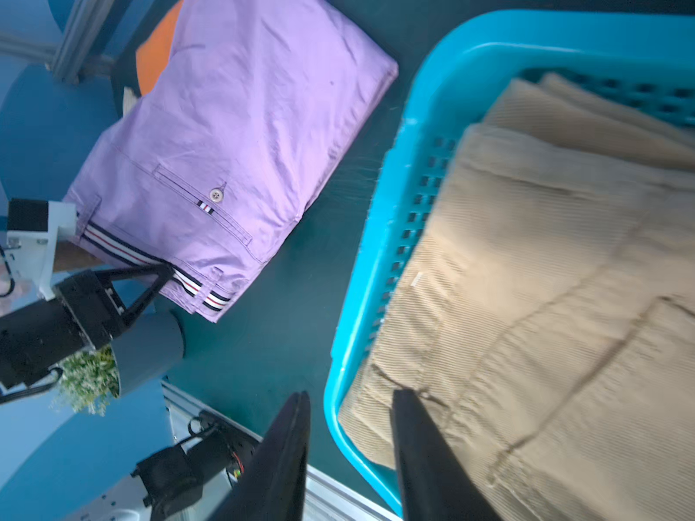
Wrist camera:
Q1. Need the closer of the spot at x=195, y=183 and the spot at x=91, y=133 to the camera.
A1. Closer: the spot at x=195, y=183

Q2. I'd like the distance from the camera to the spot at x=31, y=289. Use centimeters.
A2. Roughly 24.9 centimetres from the viewpoint.

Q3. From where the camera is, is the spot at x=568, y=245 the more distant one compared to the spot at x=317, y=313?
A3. No

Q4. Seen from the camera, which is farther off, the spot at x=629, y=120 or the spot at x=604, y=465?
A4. The spot at x=604, y=465 is the more distant one.

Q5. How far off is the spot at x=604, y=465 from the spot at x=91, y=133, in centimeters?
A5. Estimated: 95.8 centimetres.

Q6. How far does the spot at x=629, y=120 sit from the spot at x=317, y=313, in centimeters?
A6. I get 30.4 centimetres.

